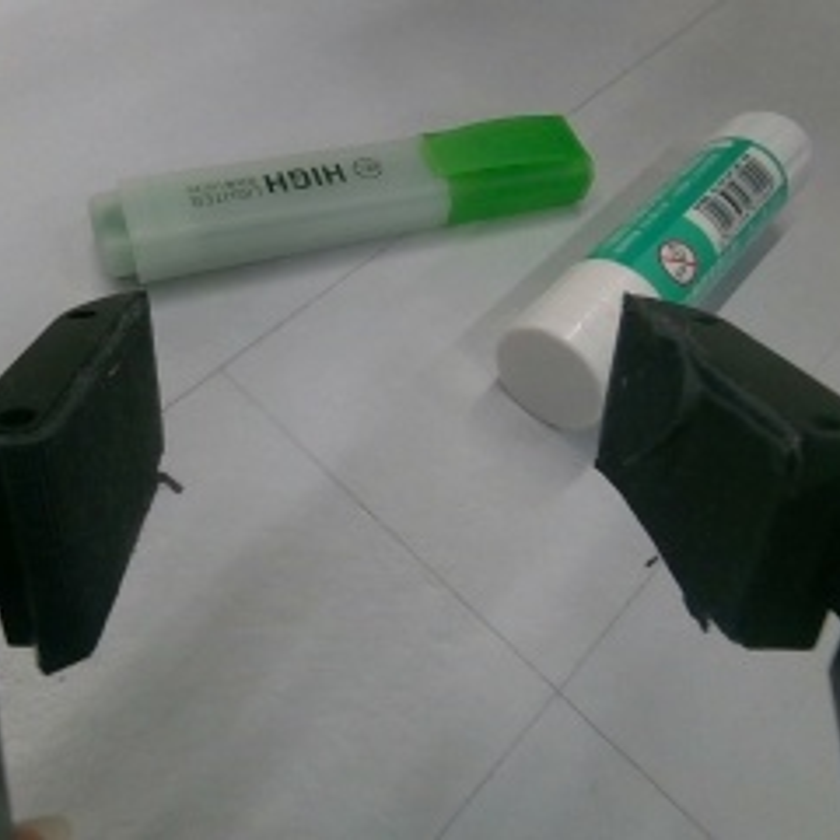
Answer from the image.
How far does the green highlighter at column 344, row 194 extend at its longest?
Options: 23.7 centimeters | 12.0 centimeters
-> 12.0 centimeters
Camera-to-glue stick at column 656, row 257 range?
Options: 15.5 centimeters | 23.3 centimeters
-> 15.5 centimeters
How wide does the hand have to open to take the green highlighter at column 344, row 194?
Options: 4.7 centimeters | 2.2 centimeters
-> 2.2 centimeters
Looking at this photo, what's the depth of the green highlighter at column 344, row 194?
Options: 38.0 centimeters | 17.4 centimeters
-> 17.4 centimeters
